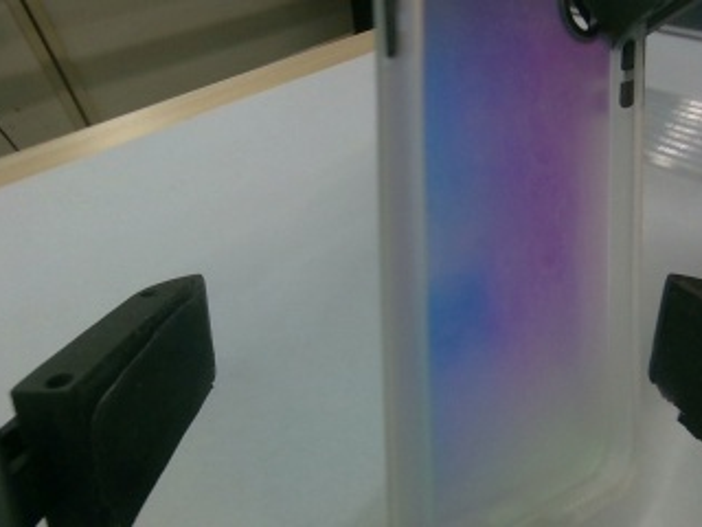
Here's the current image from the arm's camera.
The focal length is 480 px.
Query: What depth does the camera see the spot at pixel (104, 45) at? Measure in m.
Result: It's about 1.304 m away.
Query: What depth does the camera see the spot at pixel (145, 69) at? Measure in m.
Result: It's about 1.401 m away.
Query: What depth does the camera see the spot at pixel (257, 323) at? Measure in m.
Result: It's about 0.212 m away.
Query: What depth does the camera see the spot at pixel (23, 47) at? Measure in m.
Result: It's about 1.193 m away.
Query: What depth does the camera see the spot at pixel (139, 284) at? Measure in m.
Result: It's about 0.239 m away.
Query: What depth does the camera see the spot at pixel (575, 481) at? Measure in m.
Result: It's about 0.146 m away.
